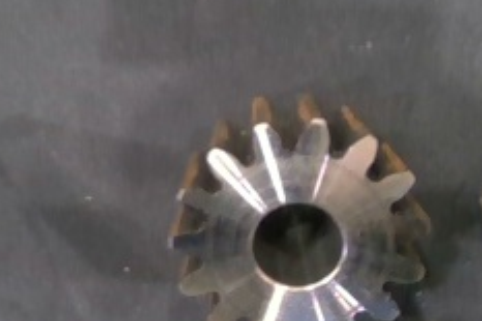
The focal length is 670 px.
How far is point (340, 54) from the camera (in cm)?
12.3
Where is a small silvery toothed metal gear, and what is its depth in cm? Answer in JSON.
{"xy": [300, 224], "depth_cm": 11.6}
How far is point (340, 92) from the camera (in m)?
0.12
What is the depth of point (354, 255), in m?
0.11
